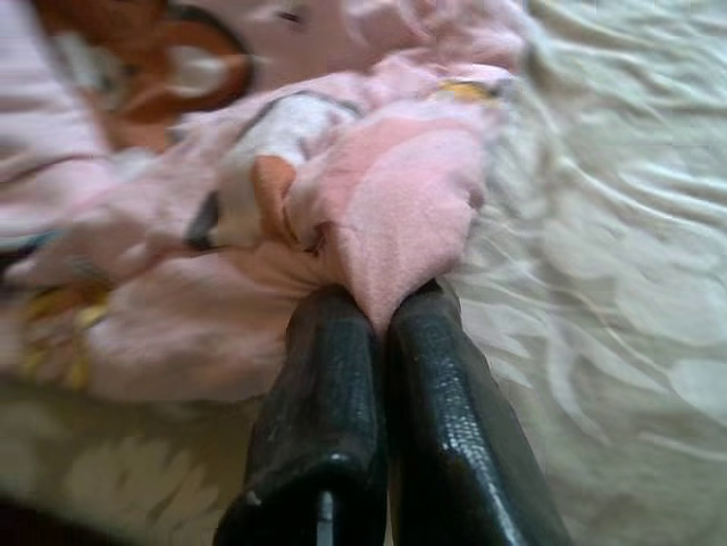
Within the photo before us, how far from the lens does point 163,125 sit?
31.5 cm

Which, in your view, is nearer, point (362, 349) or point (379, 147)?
point (362, 349)

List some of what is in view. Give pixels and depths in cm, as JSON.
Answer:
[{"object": "grey sheet", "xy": [613, 284], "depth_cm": 22.9}]

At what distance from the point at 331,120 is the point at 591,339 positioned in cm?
16.6

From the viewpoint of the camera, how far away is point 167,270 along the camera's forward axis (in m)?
0.136

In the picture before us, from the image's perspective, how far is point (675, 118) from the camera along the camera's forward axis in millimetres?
286

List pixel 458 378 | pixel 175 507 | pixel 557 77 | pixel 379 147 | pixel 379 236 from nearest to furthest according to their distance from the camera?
pixel 458 378
pixel 379 236
pixel 379 147
pixel 175 507
pixel 557 77

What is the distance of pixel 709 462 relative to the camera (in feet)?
0.596

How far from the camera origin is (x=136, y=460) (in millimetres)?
220

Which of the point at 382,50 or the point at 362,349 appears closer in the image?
the point at 362,349

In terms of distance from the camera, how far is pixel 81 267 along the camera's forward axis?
202 mm

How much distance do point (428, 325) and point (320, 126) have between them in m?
0.079

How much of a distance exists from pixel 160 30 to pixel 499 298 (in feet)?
0.967

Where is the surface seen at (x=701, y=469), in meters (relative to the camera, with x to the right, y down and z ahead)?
(0.139, 0.083, 0.181)

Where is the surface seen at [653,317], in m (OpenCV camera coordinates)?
(0.143, 0.026, 0.216)

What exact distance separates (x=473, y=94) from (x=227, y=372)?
0.225 meters

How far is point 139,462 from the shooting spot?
219mm

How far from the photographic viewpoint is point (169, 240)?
0.144 meters
